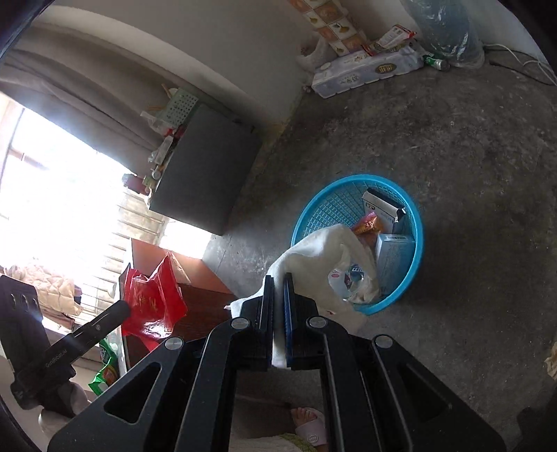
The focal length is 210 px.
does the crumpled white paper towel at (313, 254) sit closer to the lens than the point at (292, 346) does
No

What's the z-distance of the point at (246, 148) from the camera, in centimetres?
Around 104.9 centimetres

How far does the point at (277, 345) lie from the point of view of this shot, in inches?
Around 3.8 inches

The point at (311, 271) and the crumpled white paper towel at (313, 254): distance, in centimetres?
Around 1.7 centimetres

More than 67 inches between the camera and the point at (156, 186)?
No

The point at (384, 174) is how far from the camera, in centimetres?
Around 55.9 centimetres

